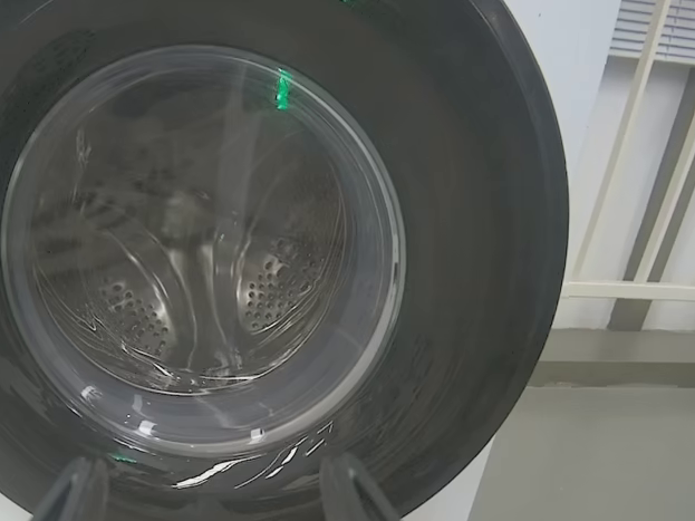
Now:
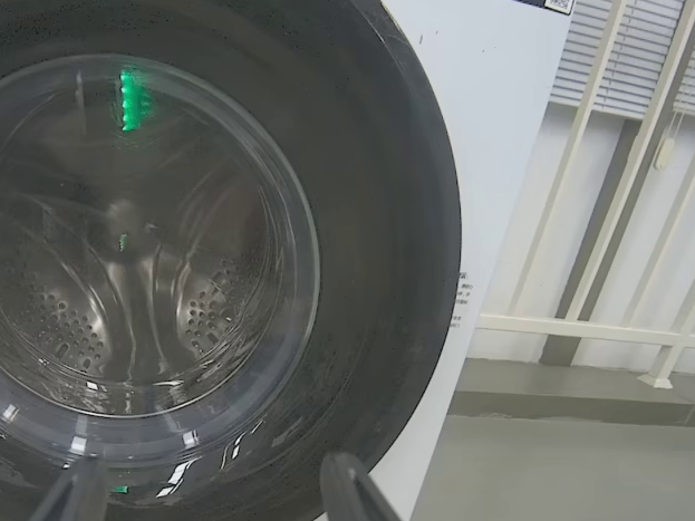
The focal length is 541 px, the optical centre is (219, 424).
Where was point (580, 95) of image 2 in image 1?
[641, 45]
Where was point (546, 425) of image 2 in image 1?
[616, 392]
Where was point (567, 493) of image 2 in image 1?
[641, 461]
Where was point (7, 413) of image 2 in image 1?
[92, 394]
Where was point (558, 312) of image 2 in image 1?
[626, 274]
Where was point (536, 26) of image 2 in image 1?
out of view
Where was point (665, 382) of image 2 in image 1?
out of view
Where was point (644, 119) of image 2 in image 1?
out of view
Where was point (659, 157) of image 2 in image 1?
out of view
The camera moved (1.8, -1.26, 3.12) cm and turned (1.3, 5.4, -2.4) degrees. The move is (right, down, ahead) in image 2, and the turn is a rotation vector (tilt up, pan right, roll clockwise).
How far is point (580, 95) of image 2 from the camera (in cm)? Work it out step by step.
Same point in image 1: (641, 45)
Lens distortion: too large to triangulate
Estimated depth ≈ 131.5 cm
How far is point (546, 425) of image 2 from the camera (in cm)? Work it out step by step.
Same point in image 1: (616, 392)
Lens distortion: small
With the camera's turn undone = (616, 392) rotated by (-1.3, -5.4, 2.4) degrees = (543, 420)
Parallax in y = 420 − 425 = -5 px, too small to triangulate
Estimated depth ≈ 152.6 cm
